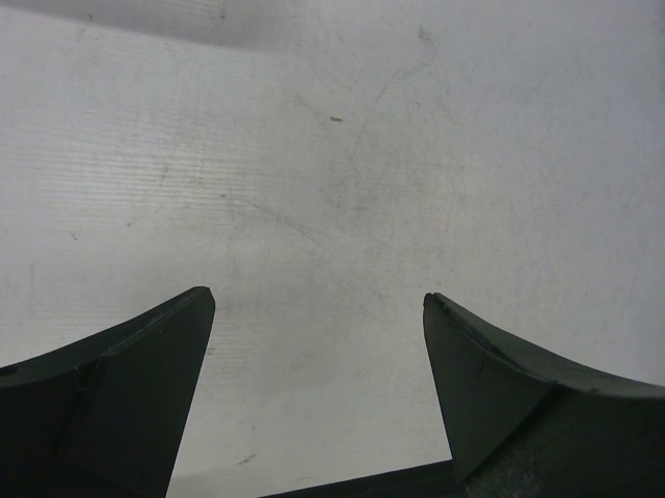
Of the point at (329, 151) and the point at (164, 195), the one with the larger depth is the point at (329, 151).
The straight-line distance between the point at (269, 142) and the point at (343, 396) is 9.6 inches.
For the point at (269, 142) versus the point at (509, 322), the deeper object is the point at (509, 322).
The z-distance from the camera to the point at (498, 178) is 17.4 inches.
The point at (343, 396) lies at roughly 15.3 inches from the camera.
Seen from the camera, the point at (341, 457) lies at a depth of 15.5 inches.
The vector from the point at (329, 151) to the point at (498, 178) has a length of 7.7 inches.
